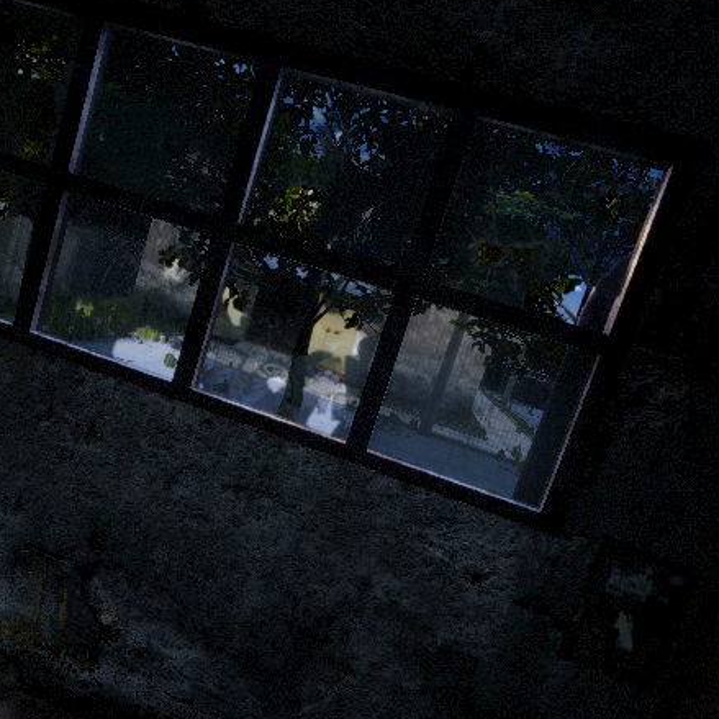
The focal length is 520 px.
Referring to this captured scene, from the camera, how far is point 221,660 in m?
3.67

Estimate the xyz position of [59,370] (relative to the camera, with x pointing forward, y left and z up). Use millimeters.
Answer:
(3695, 2189, -86)

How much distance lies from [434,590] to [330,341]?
76.0ft

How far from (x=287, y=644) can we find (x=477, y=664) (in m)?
1.29

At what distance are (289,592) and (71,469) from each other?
1828mm

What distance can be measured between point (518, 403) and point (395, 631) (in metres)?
48.5

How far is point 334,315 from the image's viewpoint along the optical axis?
26335mm

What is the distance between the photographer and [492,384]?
56.0 m

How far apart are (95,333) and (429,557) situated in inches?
674

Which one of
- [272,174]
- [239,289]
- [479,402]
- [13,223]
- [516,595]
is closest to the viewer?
[516,595]

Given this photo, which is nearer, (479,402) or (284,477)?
(284,477)

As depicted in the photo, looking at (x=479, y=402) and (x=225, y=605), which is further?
(x=479, y=402)

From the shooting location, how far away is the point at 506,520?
11.2 ft

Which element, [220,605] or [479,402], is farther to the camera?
[479,402]

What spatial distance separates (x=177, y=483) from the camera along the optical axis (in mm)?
3639

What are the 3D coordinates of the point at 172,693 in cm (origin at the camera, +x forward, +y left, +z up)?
(373, 138, -246)

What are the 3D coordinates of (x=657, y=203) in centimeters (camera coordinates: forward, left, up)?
(327, -177, 93)

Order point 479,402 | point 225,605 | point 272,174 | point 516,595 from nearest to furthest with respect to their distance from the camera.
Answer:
point 516,595 → point 225,605 → point 272,174 → point 479,402

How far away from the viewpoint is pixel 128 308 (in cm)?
2737

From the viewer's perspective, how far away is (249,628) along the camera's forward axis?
3635mm

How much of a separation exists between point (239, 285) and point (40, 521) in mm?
22899

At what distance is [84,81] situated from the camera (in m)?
3.60

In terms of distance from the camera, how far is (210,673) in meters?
3.69
